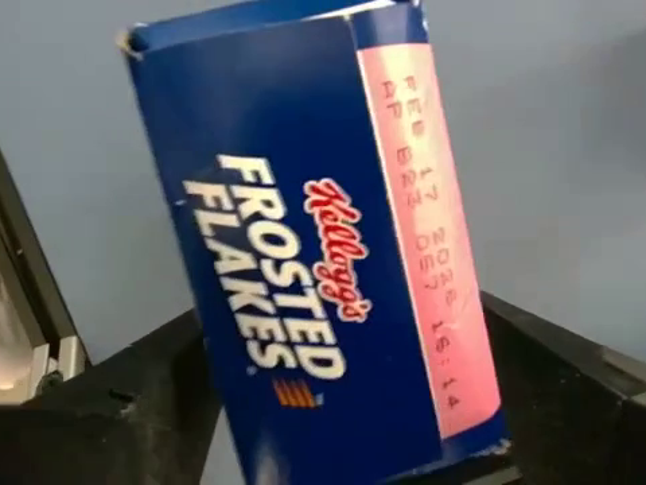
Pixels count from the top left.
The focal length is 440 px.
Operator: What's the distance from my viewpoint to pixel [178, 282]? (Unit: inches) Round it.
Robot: The depth is 7 inches.
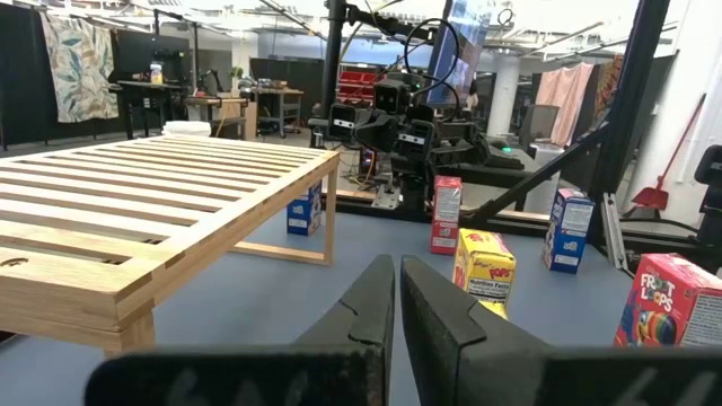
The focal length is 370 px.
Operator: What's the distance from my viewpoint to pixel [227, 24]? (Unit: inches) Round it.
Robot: The depth is 187 inches.
